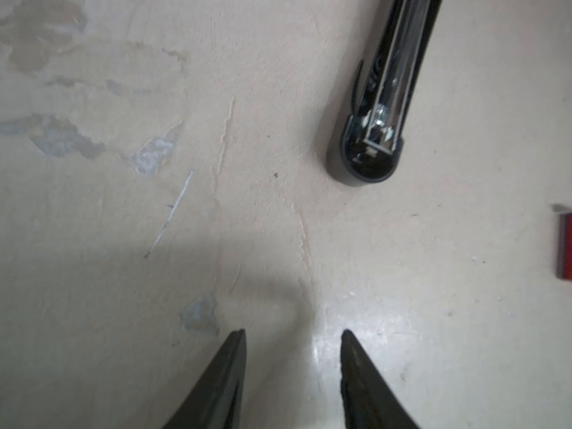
### At what distance from the camera does point 333,126 appear? Report lengths in m. Number only.
0.124

### At what distance from the camera does point 452,240 appear? Report lengths in m. Number only.
0.131

### At what distance from the camera does point 201,361 appear? Report lengths in m. Number only.
0.105

### At what distance from the camera does point 386,37 appear? Report lengths in m. Number only.
0.118

